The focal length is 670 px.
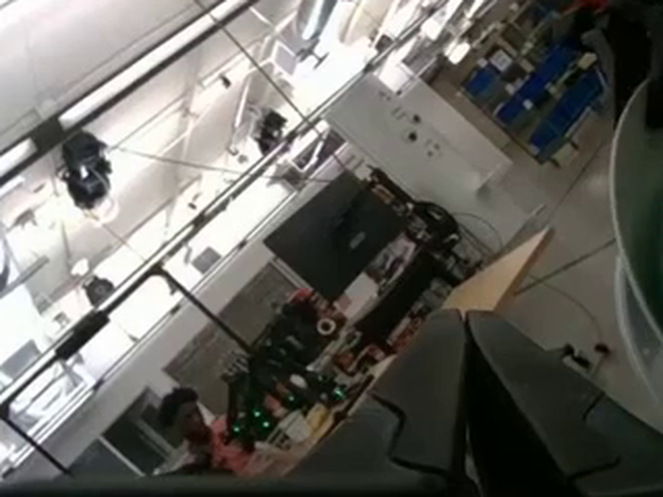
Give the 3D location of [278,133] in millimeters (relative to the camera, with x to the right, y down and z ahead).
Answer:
(-362, -816, 4793)

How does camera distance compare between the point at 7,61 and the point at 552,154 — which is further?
the point at 552,154

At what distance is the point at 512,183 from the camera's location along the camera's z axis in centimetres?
467.2

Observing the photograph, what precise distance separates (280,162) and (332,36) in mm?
1074

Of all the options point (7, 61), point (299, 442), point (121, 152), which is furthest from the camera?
point (121, 152)

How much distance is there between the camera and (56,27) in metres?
3.400

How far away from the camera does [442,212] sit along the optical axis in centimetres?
315.3

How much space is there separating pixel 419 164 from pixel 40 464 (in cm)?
282.3

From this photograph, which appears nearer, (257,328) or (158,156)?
(257,328)

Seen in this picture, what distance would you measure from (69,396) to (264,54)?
103.00 inches

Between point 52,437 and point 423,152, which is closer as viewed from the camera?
point 52,437

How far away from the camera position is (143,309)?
3.524 m

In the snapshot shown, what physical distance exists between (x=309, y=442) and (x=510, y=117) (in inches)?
122.41

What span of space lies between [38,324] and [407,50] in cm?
315.1

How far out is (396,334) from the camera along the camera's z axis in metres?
3.036

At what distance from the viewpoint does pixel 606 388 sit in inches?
107.51

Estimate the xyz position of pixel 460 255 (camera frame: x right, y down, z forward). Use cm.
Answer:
(60.2, 3.3, 306.7)

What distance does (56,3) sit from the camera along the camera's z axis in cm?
329.8

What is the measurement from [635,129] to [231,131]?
4567 millimetres

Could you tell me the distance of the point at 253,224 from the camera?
4485 millimetres

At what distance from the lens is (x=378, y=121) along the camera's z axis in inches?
182.29

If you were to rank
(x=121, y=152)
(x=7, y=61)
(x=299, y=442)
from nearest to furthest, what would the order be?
(x=299, y=442) → (x=7, y=61) → (x=121, y=152)

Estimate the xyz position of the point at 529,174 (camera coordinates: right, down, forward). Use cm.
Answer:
(142.7, -52.9, 469.9)
